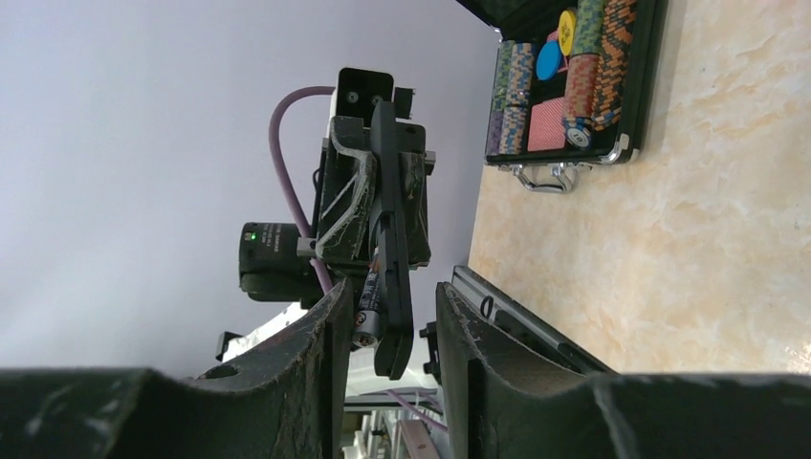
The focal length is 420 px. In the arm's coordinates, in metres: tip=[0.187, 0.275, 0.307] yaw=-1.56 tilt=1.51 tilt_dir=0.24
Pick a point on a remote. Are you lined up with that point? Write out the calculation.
Remote: at (394, 277)
Spot straight below the gripper: (394, 289)
Offset right in the image ~ 0.002 m
Offset up in the image ~ 0.004 m
Image right, in the arm's axes = (cos(yaw), sin(yaw)) = (cos(-1.56), sin(-1.56)) = (0.011, -1.000)
Image up, in the arm's axes = (-sin(yaw), cos(yaw)) = (1.000, 0.011)
Move = offset right * image right + offset up * image up = 0.002 * (0.011, -1.000) + 0.004 * (1.000, 0.011) = (0.004, -0.002) m
New position = tip + move = (0.187, 0.275) + (0.004, -0.002) = (0.191, 0.273) m
Length of the move = sqrt(0.004**2 + (-0.002)**2) = 0.004 m
Lined up (within 0.02 m)? 0.004 < 0.02, so yes
